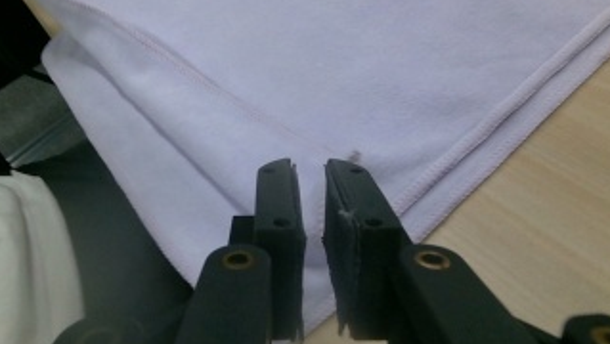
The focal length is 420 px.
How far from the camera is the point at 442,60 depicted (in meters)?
0.23

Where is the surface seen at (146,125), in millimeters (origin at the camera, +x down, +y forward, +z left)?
(-28, 242, 95)

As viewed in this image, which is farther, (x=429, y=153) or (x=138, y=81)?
(x=138, y=81)

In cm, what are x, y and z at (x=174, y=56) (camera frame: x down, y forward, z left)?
(-7.6, 26.5, 8.5)

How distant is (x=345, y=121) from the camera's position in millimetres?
215

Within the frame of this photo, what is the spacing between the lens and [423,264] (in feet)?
0.23

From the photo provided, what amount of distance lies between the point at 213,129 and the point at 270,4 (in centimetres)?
11.4

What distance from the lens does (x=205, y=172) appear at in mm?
209

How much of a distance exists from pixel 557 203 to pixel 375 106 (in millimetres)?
91

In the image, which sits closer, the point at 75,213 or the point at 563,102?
the point at 563,102

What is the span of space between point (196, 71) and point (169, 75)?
0.057ft

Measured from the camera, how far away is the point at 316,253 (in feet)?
0.60

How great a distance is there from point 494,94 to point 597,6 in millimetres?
86

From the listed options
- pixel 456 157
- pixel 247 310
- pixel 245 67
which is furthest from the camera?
pixel 245 67

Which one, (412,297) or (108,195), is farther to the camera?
(108,195)

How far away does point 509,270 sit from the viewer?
17.0cm

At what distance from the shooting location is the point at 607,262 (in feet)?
0.54

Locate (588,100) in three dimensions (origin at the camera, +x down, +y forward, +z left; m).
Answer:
(-0.034, 0.206, -0.133)

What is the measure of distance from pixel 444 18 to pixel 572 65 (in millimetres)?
70

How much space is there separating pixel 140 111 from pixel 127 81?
2.7cm

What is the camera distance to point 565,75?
0.21 m

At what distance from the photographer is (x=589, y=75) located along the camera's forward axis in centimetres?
21.4

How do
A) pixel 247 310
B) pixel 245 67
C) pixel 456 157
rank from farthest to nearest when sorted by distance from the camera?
pixel 245 67 → pixel 456 157 → pixel 247 310
